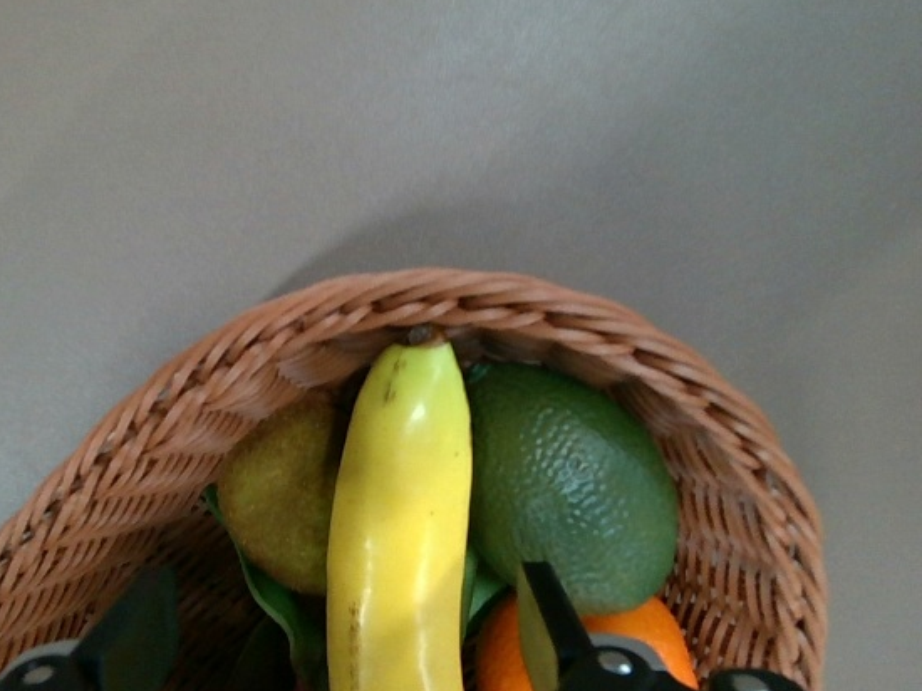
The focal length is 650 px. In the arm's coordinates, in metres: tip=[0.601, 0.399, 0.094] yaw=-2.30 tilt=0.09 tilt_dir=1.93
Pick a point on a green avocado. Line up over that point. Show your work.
Green avocado: pixel (570, 478)
Spot straight below the gripper: (350, 563)
Gap right in the picture ≈ 0.062 m
Gap up in the picture ≈ 0.016 m
Picture right, in the arm's axes = (cos(yaw), sin(yaw)) = (cos(-2.30), sin(-2.30)) = (-0.666, -0.746)
Picture up, in the arm's axes = (-sin(yaw), cos(yaw)) = (0.746, -0.666)
Move = gap right × picture right + gap up × picture up = 0.062 × (-0.666, -0.746) + 0.016 × (0.746, -0.666) = (-0.029, -0.057) m
Goal = tip + move = (0.601, 0.399) + (-0.029, -0.057) = (0.572, 0.342) m
Distance to move = √((-0.029)² + (-0.057)²) = 0.064 m
Lined up before moving (within 0.02 m)? 0.064 ≥ 0.02, so no
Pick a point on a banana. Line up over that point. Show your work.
Banana: pixel (404, 542)
Spot straight below the gripper: (350, 563)
Gap right in the picture ≈ 0.015 m
Gap up in the picture ≈ 0.006 m
Picture right, in the arm's axes = (cos(yaw), sin(yaw)) = (cos(-2.30), sin(-2.30)) = (-0.666, -0.746)
Picture up, in the arm's axes = (-sin(yaw), cos(yaw)) = (0.746, -0.666)
Move = gap right × picture right + gap up × picture up = 0.015 × (-0.666, -0.746) + 0.006 × (0.746, -0.666) = (-0.006, -0.015) m
Goal = tip + move = (0.601, 0.399) + (-0.006, -0.015) = (0.595, 0.384) m
Distance to move = √((-0.006)² + (-0.015)²) = 0.016 m
Lined up before moving (within 0.02 m)? 0.016 < 0.02, so yes
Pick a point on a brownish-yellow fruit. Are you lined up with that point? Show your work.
Brownish-yellow fruit: pixel (279, 495)
Spot straight below the gripper: (350, 563)
Gap right in the picture ≈ -0.025 m
Gap up in the picture ≈ 0.005 m
Picture right, in the arm's axes = (cos(yaw), sin(yaw)) = (cos(-2.30), sin(-2.30)) = (-0.666, -0.746)
Picture up, in the arm's axes = (-sin(yaw), cos(yaw)) = (0.746, -0.666)
Move = gap right × picture right + gap up × picture up = -0.025 × (-0.666, -0.746) + 0.005 × (0.746, -0.666) = (0.020, 0.015) m
Goal = tip + move = (0.601, 0.399) + (0.020, 0.015) = (0.621, 0.414) m
Distance to move = √(0.020² + 0.015²) = 0.025 m
Lined up (within 0.02 m)? 0.025 ≥ 0.02, so no
